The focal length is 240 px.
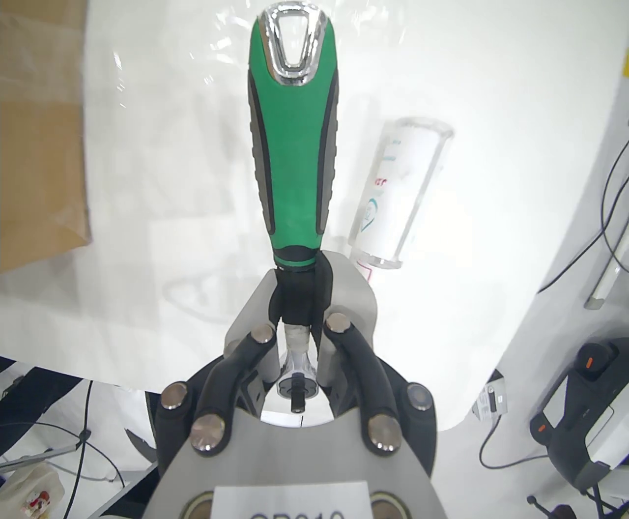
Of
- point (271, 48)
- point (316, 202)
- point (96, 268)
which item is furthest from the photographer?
point (96, 268)

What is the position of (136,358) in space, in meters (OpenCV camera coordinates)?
(-0.186, 0.105, 0.255)

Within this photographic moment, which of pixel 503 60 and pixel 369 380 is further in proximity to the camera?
pixel 503 60

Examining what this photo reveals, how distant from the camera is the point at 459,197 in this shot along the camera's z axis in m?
0.190

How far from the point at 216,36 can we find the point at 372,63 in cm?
11.5

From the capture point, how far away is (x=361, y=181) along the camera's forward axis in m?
0.190

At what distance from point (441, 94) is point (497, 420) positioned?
61.28 inches

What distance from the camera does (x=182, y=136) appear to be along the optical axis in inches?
7.17

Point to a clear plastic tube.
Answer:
(400, 197)

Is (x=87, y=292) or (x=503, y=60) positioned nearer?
(x=503, y=60)

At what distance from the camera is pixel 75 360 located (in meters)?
0.258

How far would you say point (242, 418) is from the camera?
0.061 meters

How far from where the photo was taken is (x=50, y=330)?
0.245 metres

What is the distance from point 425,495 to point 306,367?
7.5cm

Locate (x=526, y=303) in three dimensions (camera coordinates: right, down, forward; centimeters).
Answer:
(21.3, 4.1, 21.9)

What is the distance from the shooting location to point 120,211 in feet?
0.666

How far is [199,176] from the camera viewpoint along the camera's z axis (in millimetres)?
192

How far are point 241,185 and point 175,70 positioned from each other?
0.097 metres
